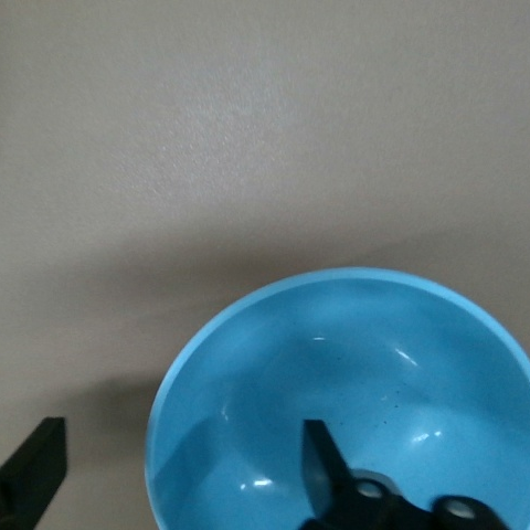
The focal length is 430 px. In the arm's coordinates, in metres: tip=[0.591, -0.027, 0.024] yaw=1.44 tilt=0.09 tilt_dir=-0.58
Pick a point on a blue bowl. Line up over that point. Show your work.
Blue bowl: pixel (373, 377)
Going straight down, the gripper lands at: (186, 427)
Gap right in the image ≈ 0.078 m
Gap up in the image ≈ 0.012 m
Image right, in the arm's axes = (cos(yaw), sin(yaw)) = (cos(1.44), sin(1.44)) = (0.130, 0.991)
Image up, in the arm's axes = (-sin(yaw), cos(yaw)) = (-0.991, 0.130)
Move = gap right * image right + gap up * image up = 0.078 * (0.130, 0.991) + 0.012 * (-0.991, 0.130) = (-0.002, 0.079) m
Target = tip + move = (0.591, -0.027) + (-0.002, 0.079) = (0.589, 0.052) m
Length of the move = sqrt((-0.002)^2 + 0.079^2) = 0.079 m
Lined up already (within 0.02 m)? 0.079 >= 0.02, so no
